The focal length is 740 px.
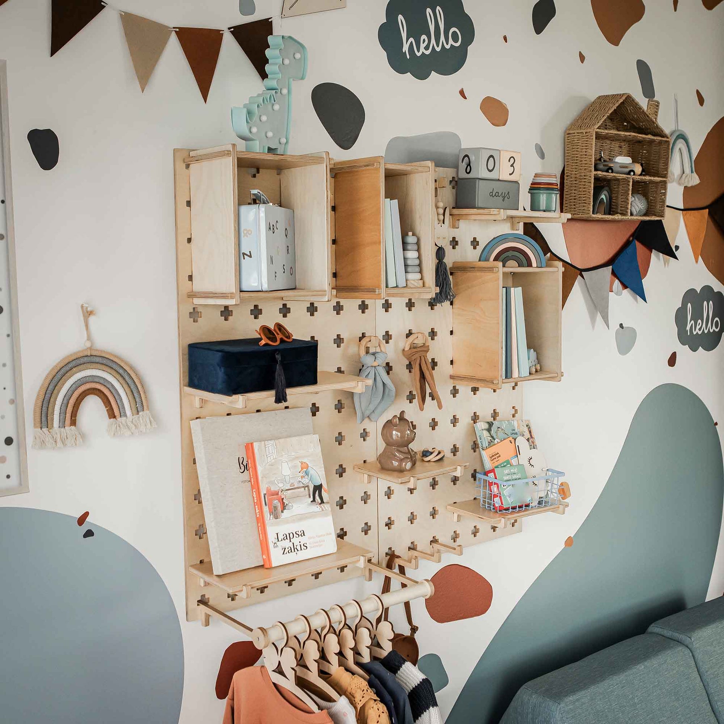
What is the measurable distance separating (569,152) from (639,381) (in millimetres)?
873

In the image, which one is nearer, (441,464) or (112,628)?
(112,628)

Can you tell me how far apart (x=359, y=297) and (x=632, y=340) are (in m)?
1.31

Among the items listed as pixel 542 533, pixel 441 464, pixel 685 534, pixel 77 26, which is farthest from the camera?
pixel 685 534

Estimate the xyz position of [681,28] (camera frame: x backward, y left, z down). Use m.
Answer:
(-2.63, -1.14, -1.19)

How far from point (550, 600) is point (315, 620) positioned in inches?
45.8

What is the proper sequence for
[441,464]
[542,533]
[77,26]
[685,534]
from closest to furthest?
1. [77,26]
2. [441,464]
3. [542,533]
4. [685,534]

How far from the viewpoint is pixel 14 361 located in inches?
55.5

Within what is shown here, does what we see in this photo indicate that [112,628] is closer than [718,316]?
Yes

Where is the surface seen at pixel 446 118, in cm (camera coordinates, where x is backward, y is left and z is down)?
(-201, -23, -66)

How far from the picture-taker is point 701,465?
9.39 feet

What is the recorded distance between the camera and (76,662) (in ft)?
4.90

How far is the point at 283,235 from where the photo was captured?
1.54 m

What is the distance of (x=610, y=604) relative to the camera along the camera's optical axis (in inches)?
102

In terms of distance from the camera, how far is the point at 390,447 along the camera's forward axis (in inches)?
72.0

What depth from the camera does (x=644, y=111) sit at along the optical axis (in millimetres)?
2375

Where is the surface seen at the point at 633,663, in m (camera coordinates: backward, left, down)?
(-2.18, -0.80, 0.89)

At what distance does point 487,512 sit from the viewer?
201 centimetres

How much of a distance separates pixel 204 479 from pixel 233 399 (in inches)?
9.5

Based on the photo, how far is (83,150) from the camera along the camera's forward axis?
146 centimetres

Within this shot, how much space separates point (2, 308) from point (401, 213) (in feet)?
2.99

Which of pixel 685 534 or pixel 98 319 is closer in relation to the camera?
pixel 98 319

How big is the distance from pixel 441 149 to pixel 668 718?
1741 millimetres
